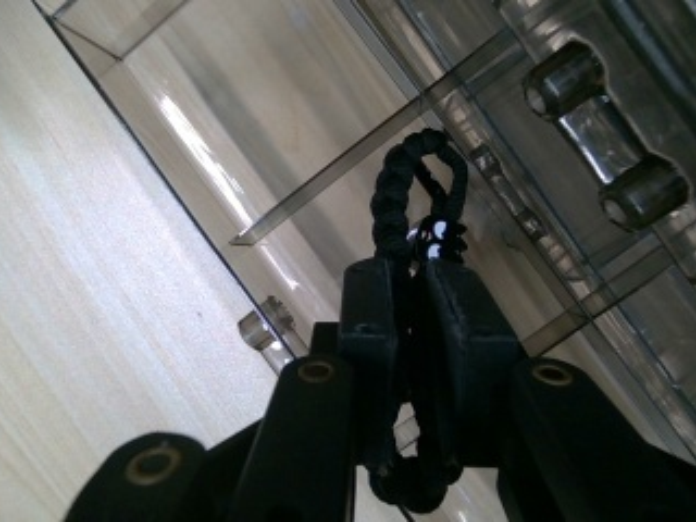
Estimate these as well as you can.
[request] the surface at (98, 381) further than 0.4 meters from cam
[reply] No
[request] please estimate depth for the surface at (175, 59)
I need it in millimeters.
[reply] 177
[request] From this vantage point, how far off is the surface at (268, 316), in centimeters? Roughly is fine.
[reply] 13
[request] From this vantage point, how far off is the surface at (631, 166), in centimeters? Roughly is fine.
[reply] 8
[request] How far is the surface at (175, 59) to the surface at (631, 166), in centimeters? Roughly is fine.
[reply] 16
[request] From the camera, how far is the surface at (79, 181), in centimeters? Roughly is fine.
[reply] 18
